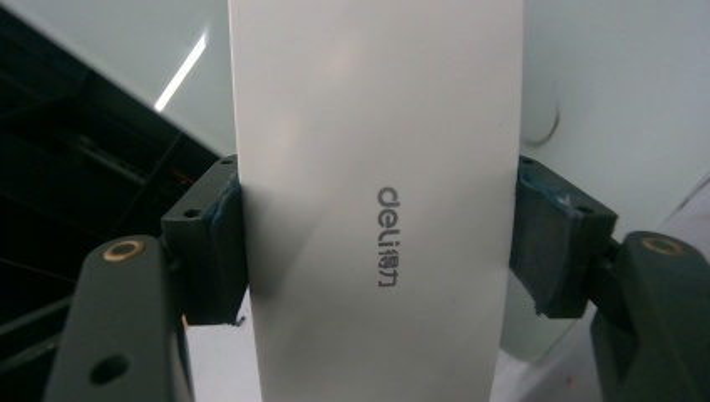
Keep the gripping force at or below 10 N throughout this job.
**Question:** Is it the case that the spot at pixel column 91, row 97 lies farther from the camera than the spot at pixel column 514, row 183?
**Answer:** yes

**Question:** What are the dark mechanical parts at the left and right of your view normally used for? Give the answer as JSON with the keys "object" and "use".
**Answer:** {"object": "gripper jaws", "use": "grasping and holding things"}

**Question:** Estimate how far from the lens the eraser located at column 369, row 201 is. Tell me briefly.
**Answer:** 0.089 m from the camera.

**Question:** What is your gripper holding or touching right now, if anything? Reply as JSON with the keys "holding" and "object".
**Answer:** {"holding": true, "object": "white rectangular block with a grey deli logo"}

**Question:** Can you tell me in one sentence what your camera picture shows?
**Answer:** Two dark gripper jaws are clamped on either side of a smooth white block printed with "deli得力", with pale surfaces and a dark area behind it.

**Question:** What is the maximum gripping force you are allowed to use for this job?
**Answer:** 10 N

